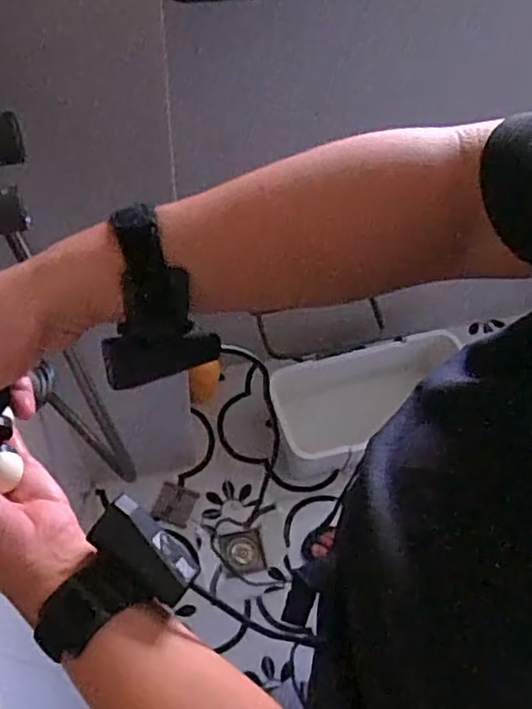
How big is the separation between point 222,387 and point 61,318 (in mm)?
1247

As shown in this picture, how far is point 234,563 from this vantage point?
1.46 metres

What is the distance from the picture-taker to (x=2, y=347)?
1.130 ft

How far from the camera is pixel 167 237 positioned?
0.36 meters

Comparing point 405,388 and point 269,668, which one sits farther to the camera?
point 405,388

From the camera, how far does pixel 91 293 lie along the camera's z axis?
34.7 cm

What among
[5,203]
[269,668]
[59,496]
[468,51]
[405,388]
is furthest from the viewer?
[405,388]

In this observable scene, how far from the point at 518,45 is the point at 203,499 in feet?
3.68

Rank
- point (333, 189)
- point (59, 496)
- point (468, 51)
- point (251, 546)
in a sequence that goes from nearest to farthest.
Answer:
point (333, 189) < point (59, 496) < point (468, 51) < point (251, 546)

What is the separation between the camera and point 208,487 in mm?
1568

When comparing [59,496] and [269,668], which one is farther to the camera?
[269,668]

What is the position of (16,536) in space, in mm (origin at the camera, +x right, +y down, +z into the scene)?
(-157, 115, 389)

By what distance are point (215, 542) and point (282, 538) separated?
158 millimetres

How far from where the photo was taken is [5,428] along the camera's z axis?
0.43 m

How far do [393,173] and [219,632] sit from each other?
4.105 feet

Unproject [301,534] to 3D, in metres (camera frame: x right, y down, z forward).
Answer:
(0.079, 0.430, 1.507)

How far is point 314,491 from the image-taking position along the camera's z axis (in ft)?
5.06

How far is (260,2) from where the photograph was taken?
64.9 cm

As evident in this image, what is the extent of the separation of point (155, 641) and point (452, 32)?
99.9 cm

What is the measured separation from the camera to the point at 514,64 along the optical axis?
3.619ft

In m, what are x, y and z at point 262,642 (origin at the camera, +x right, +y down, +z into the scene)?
(-0.010, 0.628, 1.369)

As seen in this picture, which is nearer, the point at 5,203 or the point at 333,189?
the point at 333,189

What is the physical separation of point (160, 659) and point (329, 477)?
3.986ft
